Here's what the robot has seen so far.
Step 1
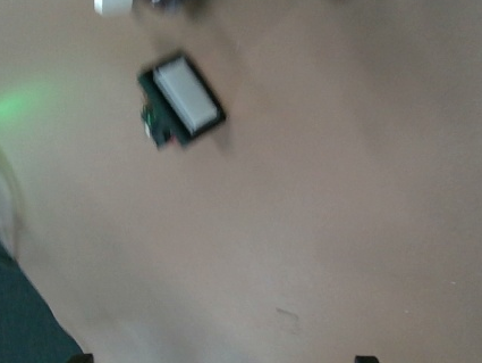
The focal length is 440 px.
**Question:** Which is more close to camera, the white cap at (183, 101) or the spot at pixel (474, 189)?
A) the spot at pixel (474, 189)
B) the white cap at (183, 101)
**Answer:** A

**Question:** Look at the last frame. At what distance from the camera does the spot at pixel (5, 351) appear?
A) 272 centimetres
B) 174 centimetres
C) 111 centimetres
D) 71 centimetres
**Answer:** D

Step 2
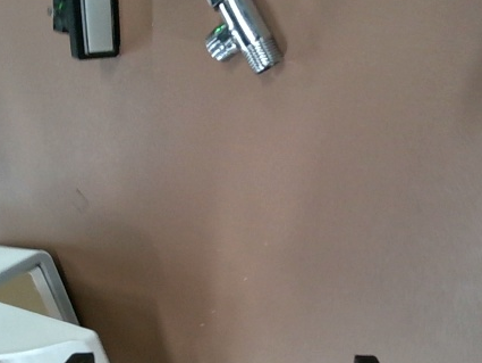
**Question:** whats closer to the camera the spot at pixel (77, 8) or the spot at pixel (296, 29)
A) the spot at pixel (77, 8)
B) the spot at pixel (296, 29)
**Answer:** B

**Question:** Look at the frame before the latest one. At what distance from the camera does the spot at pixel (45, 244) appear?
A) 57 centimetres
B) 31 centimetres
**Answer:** A

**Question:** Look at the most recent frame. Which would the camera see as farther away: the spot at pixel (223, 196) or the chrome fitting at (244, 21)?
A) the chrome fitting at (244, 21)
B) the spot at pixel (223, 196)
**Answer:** B

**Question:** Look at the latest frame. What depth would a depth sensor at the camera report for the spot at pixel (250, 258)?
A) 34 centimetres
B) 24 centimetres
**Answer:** A

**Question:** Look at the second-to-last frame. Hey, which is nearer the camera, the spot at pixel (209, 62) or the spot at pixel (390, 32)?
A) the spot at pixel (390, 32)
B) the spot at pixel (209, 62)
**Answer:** A

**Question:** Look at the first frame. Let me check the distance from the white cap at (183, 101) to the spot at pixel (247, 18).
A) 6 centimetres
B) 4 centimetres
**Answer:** A

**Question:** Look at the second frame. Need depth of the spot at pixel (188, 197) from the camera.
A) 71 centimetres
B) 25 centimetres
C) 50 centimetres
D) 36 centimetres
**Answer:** D

